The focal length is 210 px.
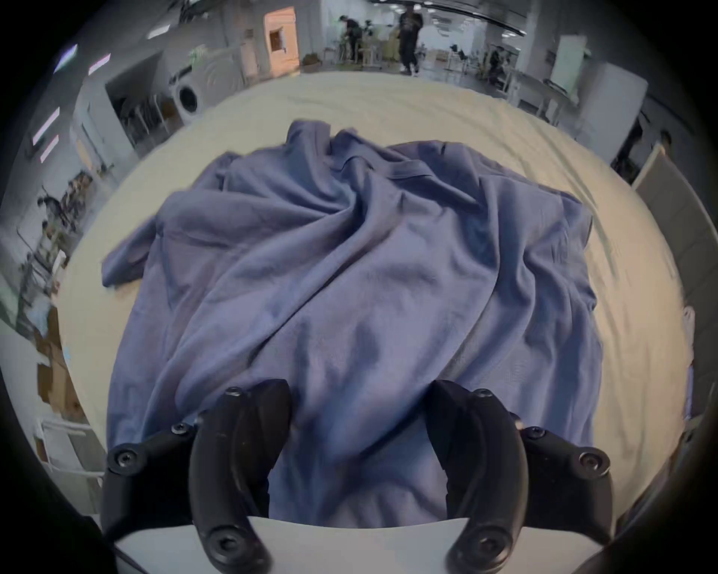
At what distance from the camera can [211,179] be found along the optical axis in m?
0.207

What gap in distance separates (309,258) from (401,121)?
22.4cm

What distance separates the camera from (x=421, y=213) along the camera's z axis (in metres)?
0.178

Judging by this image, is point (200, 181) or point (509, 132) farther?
point (509, 132)

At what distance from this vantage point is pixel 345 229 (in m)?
0.169

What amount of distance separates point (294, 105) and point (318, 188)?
0.248 meters

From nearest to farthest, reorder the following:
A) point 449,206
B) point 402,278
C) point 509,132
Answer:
point 402,278 < point 449,206 < point 509,132

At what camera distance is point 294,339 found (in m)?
0.136

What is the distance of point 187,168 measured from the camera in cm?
20.3

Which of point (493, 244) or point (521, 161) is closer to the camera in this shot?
point (493, 244)

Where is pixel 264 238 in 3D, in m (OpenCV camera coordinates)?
(-0.083, -0.043, 0.172)

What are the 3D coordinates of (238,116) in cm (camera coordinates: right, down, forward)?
(-23.2, -32.8, 27.6)

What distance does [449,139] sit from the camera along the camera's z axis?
0.200 meters

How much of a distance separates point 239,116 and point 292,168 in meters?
0.272

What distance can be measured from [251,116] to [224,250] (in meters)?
0.293

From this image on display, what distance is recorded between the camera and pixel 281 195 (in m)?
0.183

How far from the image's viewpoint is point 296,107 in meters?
0.262

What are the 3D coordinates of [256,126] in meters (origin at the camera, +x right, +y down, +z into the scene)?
(-0.156, -0.246, 0.238)

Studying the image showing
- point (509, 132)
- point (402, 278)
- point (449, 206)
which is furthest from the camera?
point (509, 132)

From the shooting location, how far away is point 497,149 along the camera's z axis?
19.8 cm

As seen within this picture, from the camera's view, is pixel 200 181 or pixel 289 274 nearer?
pixel 289 274

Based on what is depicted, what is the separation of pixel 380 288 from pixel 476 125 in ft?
1.023

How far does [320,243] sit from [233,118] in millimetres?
379
